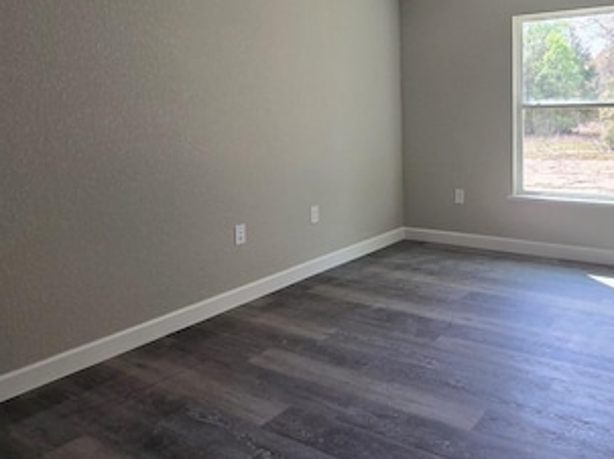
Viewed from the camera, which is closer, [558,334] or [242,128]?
[558,334]

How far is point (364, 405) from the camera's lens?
232 cm

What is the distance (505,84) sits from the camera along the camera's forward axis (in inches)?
159

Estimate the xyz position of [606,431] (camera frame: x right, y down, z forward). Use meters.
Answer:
(1.13, 0.75, 1.93)

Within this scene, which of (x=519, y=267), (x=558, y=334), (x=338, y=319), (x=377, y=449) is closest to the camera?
(x=377, y=449)

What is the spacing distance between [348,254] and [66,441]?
8.01 feet

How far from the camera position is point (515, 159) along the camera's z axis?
411 cm

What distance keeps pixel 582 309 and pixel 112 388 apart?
246 centimetres

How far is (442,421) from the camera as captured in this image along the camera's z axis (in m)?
2.13

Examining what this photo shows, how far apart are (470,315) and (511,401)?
0.91m

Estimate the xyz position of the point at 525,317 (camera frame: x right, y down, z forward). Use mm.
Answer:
(1276, 505, 2970)

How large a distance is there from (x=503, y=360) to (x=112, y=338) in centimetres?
195

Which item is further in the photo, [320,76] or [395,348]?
[320,76]

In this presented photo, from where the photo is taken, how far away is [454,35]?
4224mm

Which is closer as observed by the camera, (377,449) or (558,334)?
(377,449)

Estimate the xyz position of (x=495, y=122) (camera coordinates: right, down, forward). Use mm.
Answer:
(1600, -899, 4158)

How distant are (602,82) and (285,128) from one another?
2421 millimetres

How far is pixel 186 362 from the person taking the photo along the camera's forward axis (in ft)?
9.55

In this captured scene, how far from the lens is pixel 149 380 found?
2.76 metres

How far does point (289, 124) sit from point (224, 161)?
0.60m

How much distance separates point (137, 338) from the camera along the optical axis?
10.3 ft

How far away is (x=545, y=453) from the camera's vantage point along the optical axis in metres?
1.87

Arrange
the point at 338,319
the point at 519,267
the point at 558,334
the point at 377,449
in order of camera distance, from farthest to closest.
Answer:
the point at 519,267, the point at 338,319, the point at 558,334, the point at 377,449
